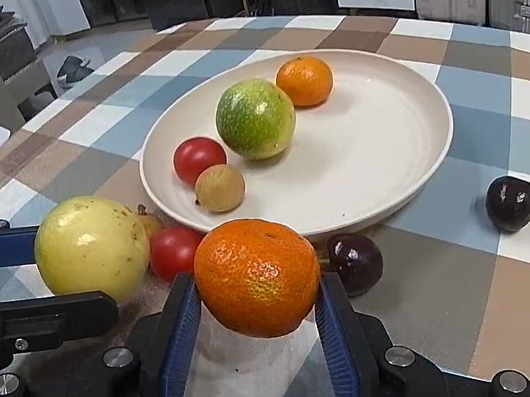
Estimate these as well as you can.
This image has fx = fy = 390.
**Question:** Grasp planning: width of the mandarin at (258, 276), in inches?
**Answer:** About 1.5 inches.

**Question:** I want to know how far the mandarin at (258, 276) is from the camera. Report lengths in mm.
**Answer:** About 106 millimeters.

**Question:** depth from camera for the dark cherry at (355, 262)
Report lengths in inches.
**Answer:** About 6.1 inches.

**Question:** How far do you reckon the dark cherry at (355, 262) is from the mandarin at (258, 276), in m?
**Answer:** About 0.065 meters.

